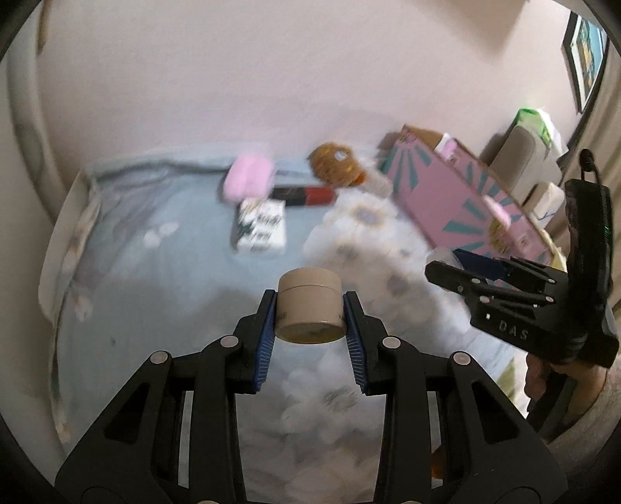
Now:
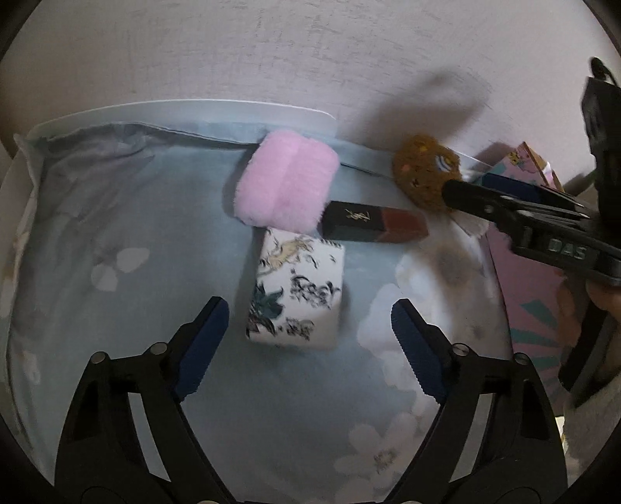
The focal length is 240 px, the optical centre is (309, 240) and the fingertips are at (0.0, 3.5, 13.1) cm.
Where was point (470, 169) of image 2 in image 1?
[374, 157]
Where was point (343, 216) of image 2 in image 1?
[282, 196]
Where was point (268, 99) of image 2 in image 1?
[233, 140]
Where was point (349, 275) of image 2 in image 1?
[290, 223]
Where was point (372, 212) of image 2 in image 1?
[300, 191]
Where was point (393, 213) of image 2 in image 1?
[314, 190]
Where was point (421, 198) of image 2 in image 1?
[333, 179]
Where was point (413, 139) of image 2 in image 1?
[320, 146]
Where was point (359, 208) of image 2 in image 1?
[290, 188]
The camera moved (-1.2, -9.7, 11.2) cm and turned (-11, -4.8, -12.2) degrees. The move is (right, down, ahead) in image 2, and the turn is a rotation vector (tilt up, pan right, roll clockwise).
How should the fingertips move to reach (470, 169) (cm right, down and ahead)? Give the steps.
In image 1: (374, 157)
Lens distortion: too large to triangulate
Depth: about 23.0 cm
Right of the camera: about 19.3 cm
Down from the camera: about -8.5 cm
Offset = (right, down, depth) - fingertips = (19.3, -8.5, 23.0) - (0.0, 3.5, 13.1) = (19.3, -12.0, 9.9) cm
If I closed now, would that point be between the fingertips? no
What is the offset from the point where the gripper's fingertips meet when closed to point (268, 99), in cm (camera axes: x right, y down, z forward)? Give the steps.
In image 1: (233, 140)
Lens distortion: too large to triangulate
Depth: about 14.1 cm
Right of the camera: about -2.8 cm
Down from the camera: about -9.6 cm
Offset = (right, down, depth) - fingertips = (-2.8, -9.6, 14.1) - (0.0, 3.5, 13.1) = (-2.8, -13.1, 1.0) cm
If I closed now, would that point be between the fingertips? no
